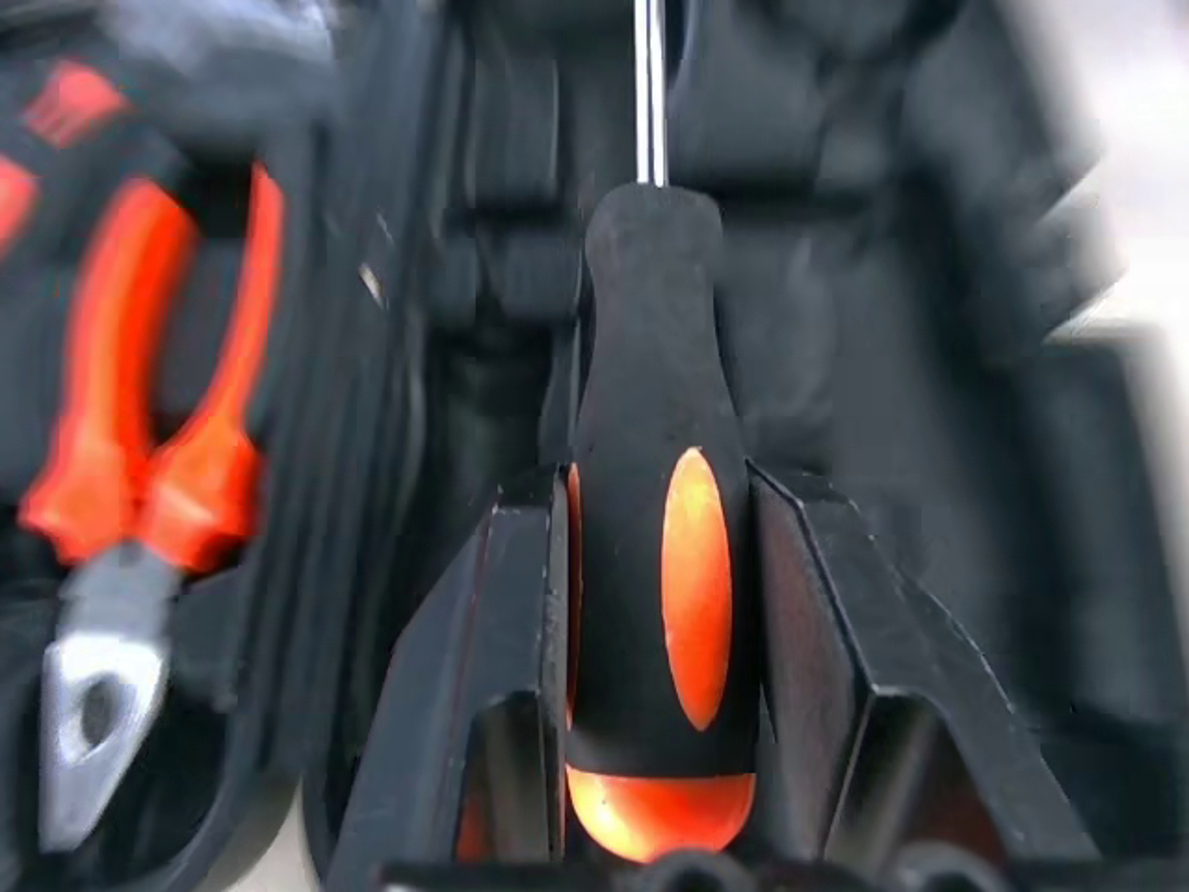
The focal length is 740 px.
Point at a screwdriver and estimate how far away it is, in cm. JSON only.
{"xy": [662, 720], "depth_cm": 7.8}
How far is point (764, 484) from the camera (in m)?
0.085
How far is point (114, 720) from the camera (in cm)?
12.6
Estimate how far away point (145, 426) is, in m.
0.147
